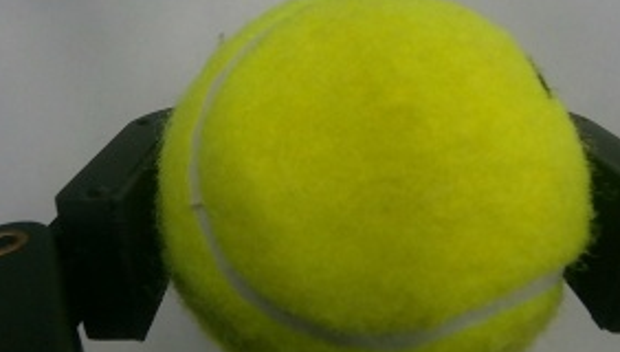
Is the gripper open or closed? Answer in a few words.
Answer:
Open, around a ball
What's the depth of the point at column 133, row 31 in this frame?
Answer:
15.6 cm
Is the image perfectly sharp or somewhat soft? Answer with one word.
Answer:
Soft
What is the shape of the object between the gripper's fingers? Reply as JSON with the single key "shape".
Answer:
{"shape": "sphere"}
